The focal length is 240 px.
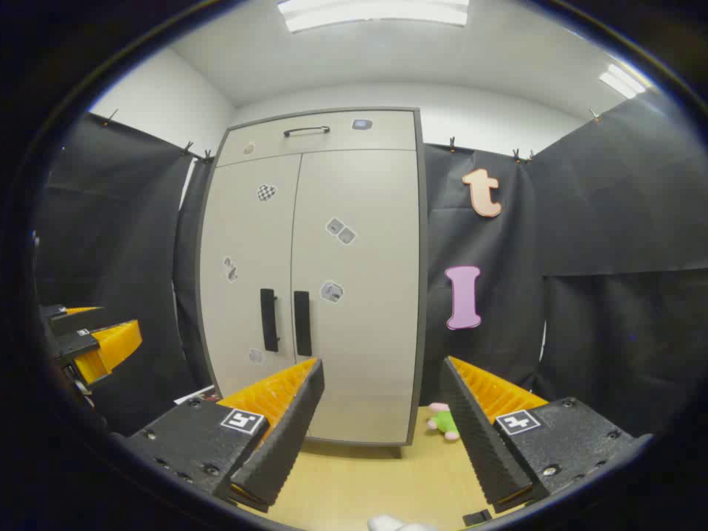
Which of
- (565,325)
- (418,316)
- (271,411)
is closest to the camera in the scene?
(271,411)

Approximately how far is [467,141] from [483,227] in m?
0.621

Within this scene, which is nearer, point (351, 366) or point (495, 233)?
point (351, 366)

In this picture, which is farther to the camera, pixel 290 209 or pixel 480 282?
pixel 480 282

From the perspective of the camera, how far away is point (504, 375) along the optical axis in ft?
2.999

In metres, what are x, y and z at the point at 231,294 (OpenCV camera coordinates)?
(-0.277, 0.071, 0.477)

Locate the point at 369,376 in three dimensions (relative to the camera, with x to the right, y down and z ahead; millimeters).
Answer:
(26, 261, 442)

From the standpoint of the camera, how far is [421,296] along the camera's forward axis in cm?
43.6

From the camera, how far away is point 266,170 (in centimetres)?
49.5

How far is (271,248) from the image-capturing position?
476 millimetres

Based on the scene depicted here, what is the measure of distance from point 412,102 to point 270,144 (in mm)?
1217

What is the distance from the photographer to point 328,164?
47.8cm

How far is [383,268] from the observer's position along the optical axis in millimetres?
447

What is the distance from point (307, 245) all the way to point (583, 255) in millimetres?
1069

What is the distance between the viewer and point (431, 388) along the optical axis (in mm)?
949

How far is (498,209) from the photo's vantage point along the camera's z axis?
3.255 ft

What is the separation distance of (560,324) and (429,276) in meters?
0.714

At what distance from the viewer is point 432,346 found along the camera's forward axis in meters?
0.966

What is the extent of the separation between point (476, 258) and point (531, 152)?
930mm

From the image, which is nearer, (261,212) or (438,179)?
(261,212)

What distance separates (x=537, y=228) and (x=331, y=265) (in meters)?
1.147

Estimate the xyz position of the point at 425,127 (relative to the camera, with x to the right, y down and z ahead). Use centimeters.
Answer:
(38.6, -92.3, 111.7)

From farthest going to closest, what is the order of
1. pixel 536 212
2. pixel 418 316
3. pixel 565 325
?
pixel 536 212
pixel 565 325
pixel 418 316
